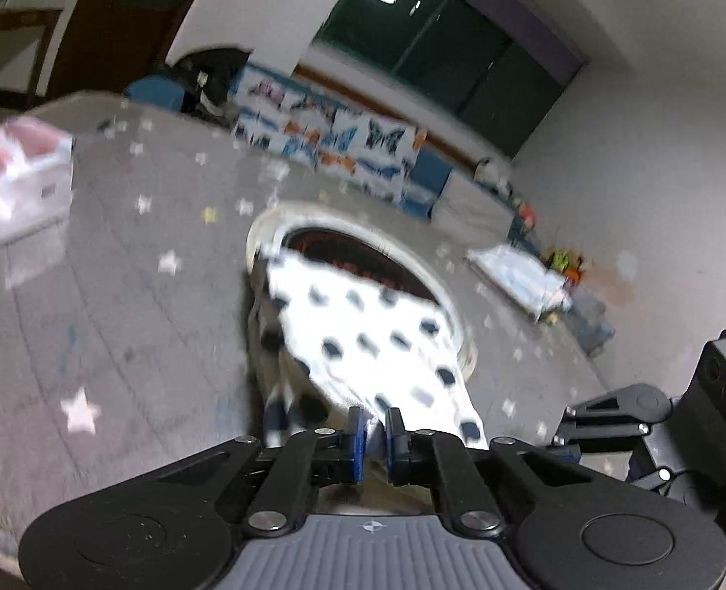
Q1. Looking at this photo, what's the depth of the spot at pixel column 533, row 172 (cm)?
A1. 280.8 cm

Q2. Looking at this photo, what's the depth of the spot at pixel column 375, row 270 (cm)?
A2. 48.5 cm

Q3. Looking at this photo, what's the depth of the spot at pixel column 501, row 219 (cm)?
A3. 236.3 cm

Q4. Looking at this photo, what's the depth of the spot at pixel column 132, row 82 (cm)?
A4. 168.6 cm

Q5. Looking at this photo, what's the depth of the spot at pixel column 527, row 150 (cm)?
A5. 295.2 cm

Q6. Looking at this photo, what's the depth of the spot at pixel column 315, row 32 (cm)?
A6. 172.7 cm

